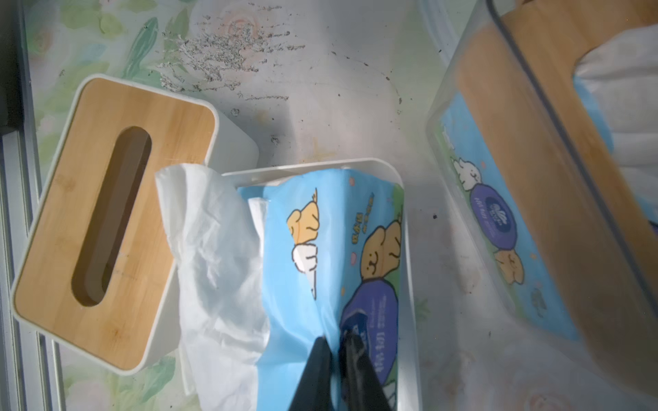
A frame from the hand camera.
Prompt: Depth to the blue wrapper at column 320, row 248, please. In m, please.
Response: Around 0.091 meters.

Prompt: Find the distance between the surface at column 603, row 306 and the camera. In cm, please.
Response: Around 10.2 centimeters.

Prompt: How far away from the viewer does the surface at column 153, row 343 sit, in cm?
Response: Around 15.3 centimeters.

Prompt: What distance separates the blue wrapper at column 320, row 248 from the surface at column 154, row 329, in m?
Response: Around 0.140 meters.

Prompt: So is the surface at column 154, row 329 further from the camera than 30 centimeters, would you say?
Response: No.

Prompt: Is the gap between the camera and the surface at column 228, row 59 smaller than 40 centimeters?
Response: Yes.

